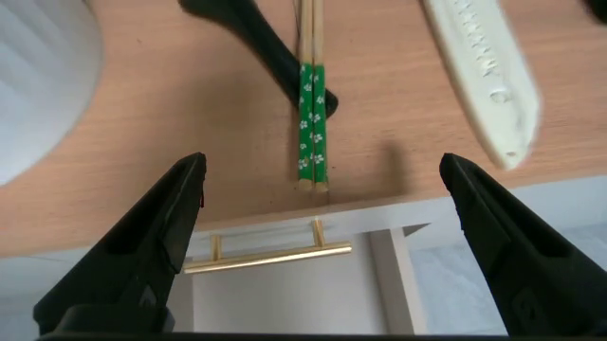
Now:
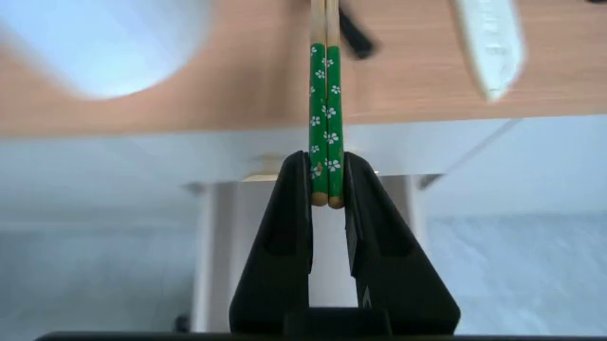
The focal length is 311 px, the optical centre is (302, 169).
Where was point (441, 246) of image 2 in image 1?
[431, 279]
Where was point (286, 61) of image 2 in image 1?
[218, 130]
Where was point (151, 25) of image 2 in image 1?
out of view
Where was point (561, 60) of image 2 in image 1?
[583, 101]
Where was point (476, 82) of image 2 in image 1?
[483, 142]
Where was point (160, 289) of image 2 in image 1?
out of view
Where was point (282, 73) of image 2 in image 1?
[211, 150]
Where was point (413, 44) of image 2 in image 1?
[392, 94]
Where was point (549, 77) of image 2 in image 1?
[572, 126]
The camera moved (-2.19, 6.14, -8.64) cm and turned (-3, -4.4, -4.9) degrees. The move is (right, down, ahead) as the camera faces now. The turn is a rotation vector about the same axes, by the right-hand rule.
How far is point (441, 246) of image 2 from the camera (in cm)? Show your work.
Same point in image 1: (431, 279)
Lens distortion: small
Without the rotation = (431, 279) rotated by (3, 4.4, 4.9) degrees = (448, 276)
Parallax in y = 276 - 246 = 30 px
Pixels from centre = 276 - 169 = 107 px
Depth = (focal length × move down - pixels from centre × move ahead) / parallax = (311 × 6.14 - 107 × (-8.64)) / 30 = (1909.54 - (-924.48)) / 30 = 2834.02 / 30 = 94.5 cm
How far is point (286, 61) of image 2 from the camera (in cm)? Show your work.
Same point in image 1: (218, 130)
Lens distortion: small
Without the rotation = (218, 130) rotated by (3, 4.4, 4.9) degrees = (247, 108)
Parallax in y = 108 - 61 = 47 px
Pixels from centre = 108 - 169 = -61 px
Depth = (focal length × move down - pixels from centre × move ahead) / parallax = (311 × 6.14 - (-61) × (-8.64)) / 47 = (1909.54 - 527.04) / 47 = 1382.5 / 47 = 29.4 cm
